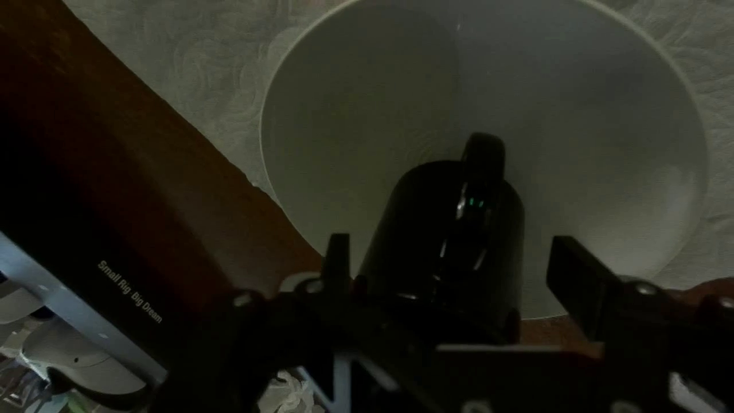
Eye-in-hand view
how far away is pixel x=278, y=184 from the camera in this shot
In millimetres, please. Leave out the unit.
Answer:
256
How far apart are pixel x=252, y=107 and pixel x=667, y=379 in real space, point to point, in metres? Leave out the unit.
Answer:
0.234
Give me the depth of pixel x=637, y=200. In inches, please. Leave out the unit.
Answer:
7.9
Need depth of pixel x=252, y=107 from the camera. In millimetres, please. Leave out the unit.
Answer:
252
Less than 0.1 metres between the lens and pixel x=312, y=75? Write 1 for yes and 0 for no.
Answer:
0
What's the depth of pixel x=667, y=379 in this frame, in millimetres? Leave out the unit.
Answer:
78
